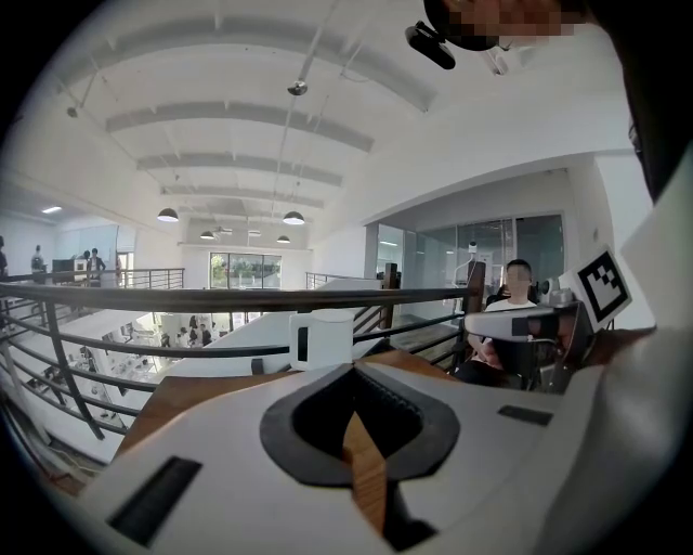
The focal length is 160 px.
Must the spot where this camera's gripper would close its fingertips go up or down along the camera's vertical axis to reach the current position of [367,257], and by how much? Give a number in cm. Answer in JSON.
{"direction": "up", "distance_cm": 56.1}

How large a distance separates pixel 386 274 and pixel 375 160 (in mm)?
2293

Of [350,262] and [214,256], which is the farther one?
[214,256]

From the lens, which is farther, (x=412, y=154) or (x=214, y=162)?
(x=214, y=162)

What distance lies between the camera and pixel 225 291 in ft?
1.597

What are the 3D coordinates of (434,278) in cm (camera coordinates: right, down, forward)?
(227.6, -3.8, 405.8)

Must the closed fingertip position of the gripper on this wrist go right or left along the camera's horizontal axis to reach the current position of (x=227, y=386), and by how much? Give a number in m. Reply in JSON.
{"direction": "left", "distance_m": 0.390}

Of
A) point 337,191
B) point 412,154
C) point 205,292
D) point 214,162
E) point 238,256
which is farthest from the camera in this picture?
point 238,256

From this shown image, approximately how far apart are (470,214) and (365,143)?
8.717 ft

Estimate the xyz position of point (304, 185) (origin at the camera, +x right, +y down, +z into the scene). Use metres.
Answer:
(-1.315, -2.774, 4.356)

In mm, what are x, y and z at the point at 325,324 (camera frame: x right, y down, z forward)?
(-64, 121, 426)

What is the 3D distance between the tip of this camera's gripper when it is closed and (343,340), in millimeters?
355

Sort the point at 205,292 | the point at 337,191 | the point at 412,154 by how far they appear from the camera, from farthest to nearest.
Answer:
the point at 337,191
the point at 412,154
the point at 205,292

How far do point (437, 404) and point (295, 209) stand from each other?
648.2 centimetres

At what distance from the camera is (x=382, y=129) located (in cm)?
235.7

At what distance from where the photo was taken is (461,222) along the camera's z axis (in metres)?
3.062

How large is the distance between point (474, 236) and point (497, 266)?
2.638 feet

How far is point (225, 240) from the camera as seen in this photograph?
5226 millimetres

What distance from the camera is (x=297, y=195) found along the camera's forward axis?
495.4cm

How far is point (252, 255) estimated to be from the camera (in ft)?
18.178

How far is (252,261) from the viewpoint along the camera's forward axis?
551.3 cm

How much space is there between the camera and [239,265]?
5.334 m

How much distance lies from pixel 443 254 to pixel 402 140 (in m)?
2.795

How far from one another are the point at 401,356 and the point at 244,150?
15.585 feet

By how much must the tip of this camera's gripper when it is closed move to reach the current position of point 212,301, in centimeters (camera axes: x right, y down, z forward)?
(-47.0, 2.3, 34.6)

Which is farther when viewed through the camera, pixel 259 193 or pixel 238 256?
pixel 238 256

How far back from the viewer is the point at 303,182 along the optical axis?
164.64 inches
